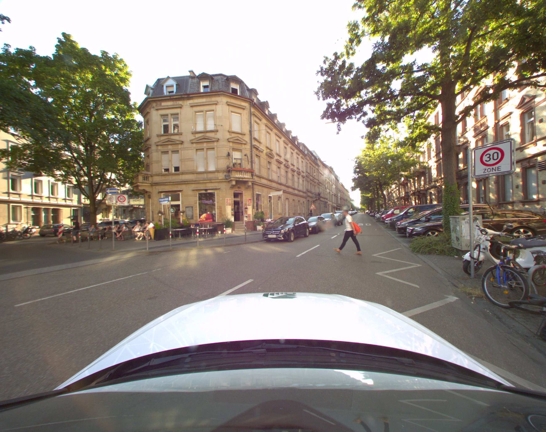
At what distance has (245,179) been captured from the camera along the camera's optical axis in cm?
1805

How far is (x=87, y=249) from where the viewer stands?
39.3 ft

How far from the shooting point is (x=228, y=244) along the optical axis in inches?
462

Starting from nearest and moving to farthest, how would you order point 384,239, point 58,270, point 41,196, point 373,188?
point 58,270, point 384,239, point 41,196, point 373,188

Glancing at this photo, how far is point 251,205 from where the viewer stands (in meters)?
19.5

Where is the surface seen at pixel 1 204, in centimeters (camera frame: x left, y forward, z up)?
(2883, 2141, 109)

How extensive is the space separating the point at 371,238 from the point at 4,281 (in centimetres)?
1517

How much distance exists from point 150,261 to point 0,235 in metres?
21.3

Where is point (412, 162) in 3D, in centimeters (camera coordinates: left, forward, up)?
(-1181, 1771, 442)

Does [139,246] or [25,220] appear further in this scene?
[25,220]

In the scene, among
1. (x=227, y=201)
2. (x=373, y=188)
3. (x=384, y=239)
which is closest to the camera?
(x=384, y=239)

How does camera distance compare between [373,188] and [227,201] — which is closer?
[227,201]

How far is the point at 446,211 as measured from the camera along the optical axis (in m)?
7.85

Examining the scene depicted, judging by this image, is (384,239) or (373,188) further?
(373,188)

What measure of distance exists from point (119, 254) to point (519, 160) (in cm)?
2552

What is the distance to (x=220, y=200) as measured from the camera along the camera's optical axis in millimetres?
18382

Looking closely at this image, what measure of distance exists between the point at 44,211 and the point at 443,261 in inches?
1605

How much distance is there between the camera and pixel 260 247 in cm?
1016

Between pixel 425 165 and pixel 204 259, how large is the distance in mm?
21142

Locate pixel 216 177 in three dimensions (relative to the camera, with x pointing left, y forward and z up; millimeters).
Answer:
(5452, 18302, 3283)

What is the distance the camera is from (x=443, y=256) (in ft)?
21.4

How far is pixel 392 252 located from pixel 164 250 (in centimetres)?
1060

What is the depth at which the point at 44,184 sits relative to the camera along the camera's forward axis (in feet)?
86.9
